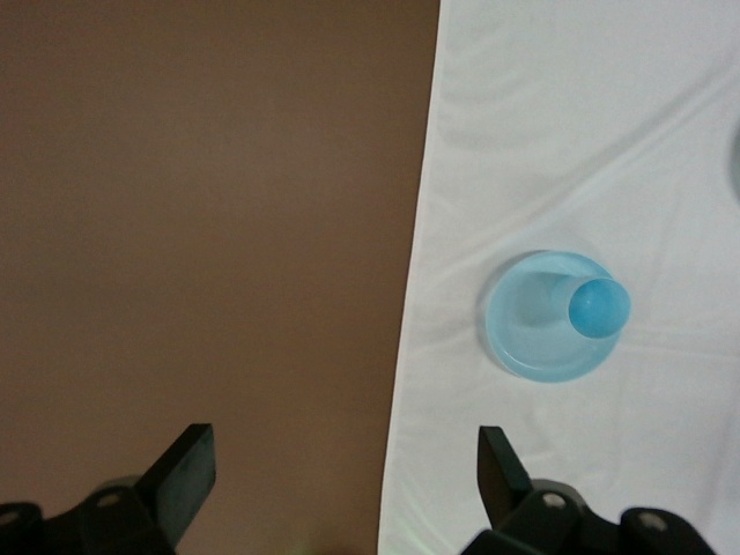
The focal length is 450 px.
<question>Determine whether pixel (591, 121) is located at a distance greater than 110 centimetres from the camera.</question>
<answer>Nope</answer>
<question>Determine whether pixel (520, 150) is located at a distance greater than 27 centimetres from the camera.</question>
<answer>Yep</answer>
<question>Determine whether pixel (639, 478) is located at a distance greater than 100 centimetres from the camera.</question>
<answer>Nope</answer>
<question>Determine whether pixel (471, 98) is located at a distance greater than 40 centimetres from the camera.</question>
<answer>Yep</answer>
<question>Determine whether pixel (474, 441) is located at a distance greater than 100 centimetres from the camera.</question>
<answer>Nope</answer>
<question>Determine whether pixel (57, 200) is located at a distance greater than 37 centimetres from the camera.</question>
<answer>Yep</answer>
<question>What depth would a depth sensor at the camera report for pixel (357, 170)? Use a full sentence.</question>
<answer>The distance between the camera and pixel (357, 170) comes out to 60.2 centimetres.</answer>
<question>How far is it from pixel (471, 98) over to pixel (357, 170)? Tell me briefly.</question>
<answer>The 3D distance between pixel (471, 98) and pixel (357, 170) comes to 17.3 centimetres.</answer>
